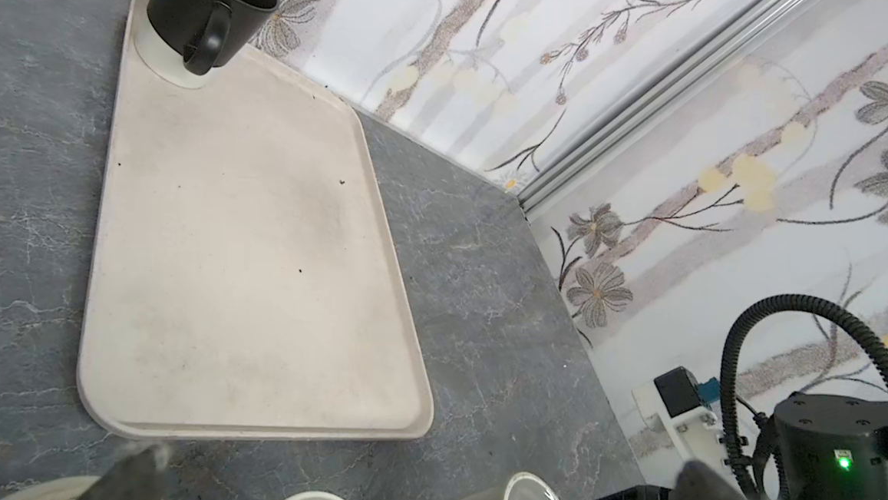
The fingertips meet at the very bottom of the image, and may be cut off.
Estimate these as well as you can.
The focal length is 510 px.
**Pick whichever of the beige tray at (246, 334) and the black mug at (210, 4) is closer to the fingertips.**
beige tray

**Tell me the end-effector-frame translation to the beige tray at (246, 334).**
112 mm left, 154 mm down, 212 mm forward

